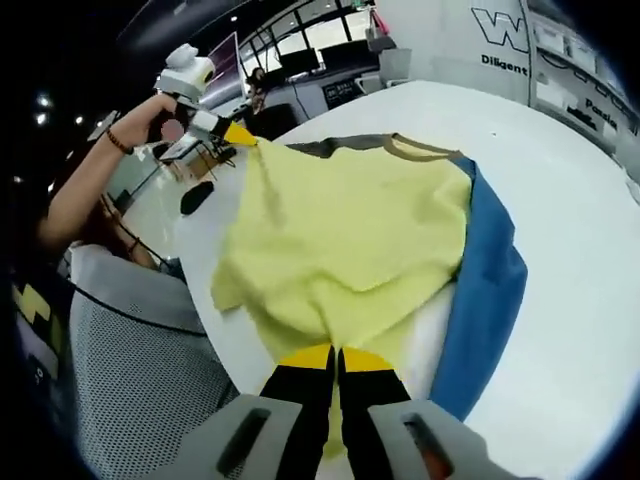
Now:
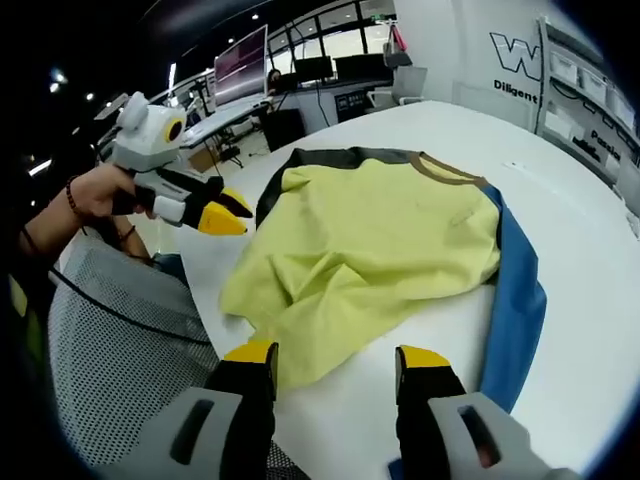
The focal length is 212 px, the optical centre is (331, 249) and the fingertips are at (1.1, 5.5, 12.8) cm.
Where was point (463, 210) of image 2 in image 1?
[432, 185]
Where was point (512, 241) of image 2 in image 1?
[483, 208]
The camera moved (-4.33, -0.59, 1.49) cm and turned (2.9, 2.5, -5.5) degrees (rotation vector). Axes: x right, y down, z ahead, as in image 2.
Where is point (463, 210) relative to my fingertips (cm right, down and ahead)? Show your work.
Same point in image 1: (432, 185)
Lens distortion: too large to triangulate
Depth ≈ 21.7 cm
Right of the camera ≈ 15.9 cm
Down from the camera ≈ -4.7 cm
Offset = (right, down, depth) − fingertips = (15.9, -4.7, 21.7) − (1.1, 5.5, 12.8) = (14.8, -10.2, 8.9) cm
Between the fingers? no
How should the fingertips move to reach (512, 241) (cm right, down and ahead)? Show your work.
Same point in image 1: (483, 208)
Lens distortion: too large to triangulate
Depth ≈ 16.1 cm
Right of the camera ≈ 18.9 cm
Down from the camera ≈ -0.9 cm
Offset = (right, down, depth) − fingertips = (18.9, -0.9, 16.1) − (1.1, 5.5, 12.8) = (17.8, -6.4, 3.3) cm
Between the fingers? no
